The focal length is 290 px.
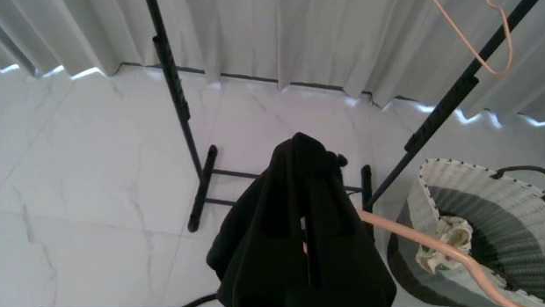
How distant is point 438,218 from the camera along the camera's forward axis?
743 millimetres

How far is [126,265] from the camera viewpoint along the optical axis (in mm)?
1063

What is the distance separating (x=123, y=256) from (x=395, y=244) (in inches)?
40.11

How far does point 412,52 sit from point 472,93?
0.46 m

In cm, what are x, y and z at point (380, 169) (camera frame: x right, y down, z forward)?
(51.8, 7.7, 137.1)

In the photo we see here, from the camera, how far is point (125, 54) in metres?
1.57

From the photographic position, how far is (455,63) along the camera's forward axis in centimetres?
135.0

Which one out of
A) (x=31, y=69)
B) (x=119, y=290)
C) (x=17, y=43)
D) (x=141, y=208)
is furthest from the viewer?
(x=31, y=69)

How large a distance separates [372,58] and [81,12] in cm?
138.0

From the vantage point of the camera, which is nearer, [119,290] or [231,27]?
[119,290]

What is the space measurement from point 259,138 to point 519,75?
1255 mm

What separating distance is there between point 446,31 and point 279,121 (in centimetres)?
84.3

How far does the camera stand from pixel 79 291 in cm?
99.9

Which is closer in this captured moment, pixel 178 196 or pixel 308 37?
pixel 178 196

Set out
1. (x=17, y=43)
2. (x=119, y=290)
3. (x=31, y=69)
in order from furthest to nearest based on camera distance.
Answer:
(x=31, y=69) > (x=17, y=43) > (x=119, y=290)

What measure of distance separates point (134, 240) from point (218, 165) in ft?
1.50

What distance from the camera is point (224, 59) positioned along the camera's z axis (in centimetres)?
155.2

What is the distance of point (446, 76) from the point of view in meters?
1.43

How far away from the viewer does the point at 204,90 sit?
1563 mm

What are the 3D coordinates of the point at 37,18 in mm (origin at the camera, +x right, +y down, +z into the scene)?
(-1059, -607, 1278)

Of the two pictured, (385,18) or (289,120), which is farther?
(289,120)

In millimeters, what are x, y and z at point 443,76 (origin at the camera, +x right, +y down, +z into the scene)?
(860, -384, 1429)

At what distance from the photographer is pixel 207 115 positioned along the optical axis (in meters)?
1.47
